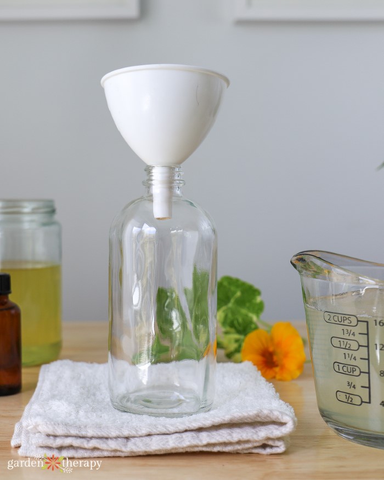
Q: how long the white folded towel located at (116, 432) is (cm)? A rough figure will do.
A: 18
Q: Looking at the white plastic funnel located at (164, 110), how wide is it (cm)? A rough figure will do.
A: 8
